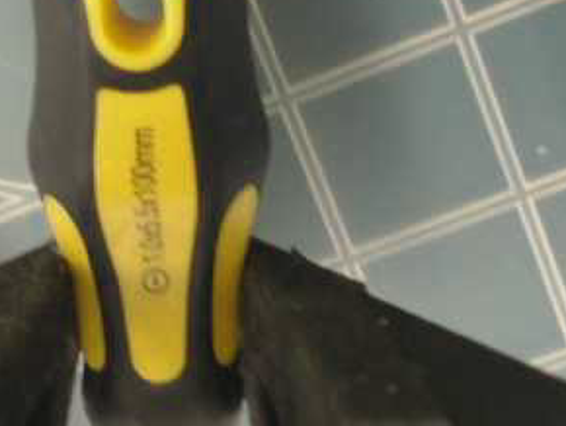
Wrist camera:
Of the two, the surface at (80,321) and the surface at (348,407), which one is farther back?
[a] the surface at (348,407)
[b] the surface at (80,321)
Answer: b
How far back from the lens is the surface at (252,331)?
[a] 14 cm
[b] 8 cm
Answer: a
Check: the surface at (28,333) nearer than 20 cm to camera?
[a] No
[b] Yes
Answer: b
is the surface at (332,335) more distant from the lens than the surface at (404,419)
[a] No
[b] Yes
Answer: b
